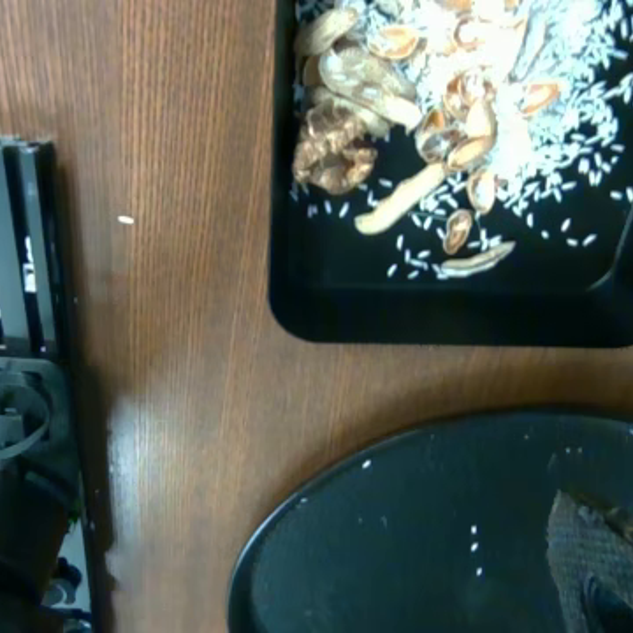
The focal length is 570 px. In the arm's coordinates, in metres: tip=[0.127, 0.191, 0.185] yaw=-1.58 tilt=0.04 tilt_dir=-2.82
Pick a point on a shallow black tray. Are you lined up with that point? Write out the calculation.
Shallow black tray: at (596, 299)
Spot straight below the gripper: (269, 201)
Offset right in the image ≈ 0.167 m
Offset up in the image ≈ -0.052 m
Image right, in the arm's axes = (cos(yaw), sin(yaw)) = (cos(-1.58), sin(-1.58)) = (-0.009, -1.000)
Image up, in the arm's axes = (-sin(yaw), cos(yaw)) = (1.000, -0.009)
Move = offset right × image right + offset up × image up = 0.167 × (-0.009, -1.000) + (-0.052) × (1.000, -0.009) = (-0.054, -0.167) m
Goal = tip + move = (0.127, 0.191) + (-0.054, -0.167) = (0.073, 0.024) m
Distance to move = √((-0.054)² + (-0.167)²) = 0.176 m
Lined up (within 0.02 m)? 0.176 ≥ 0.02, so no
